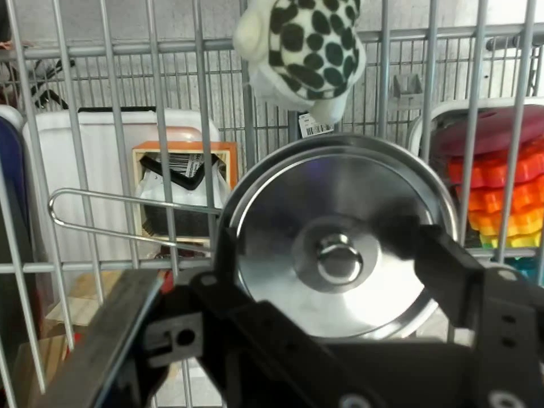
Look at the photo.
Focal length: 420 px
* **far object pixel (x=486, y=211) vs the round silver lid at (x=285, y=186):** pixel (x=486, y=211)
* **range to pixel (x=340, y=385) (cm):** 7
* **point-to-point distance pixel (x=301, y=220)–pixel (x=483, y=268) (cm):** 8
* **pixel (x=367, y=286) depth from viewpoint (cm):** 19
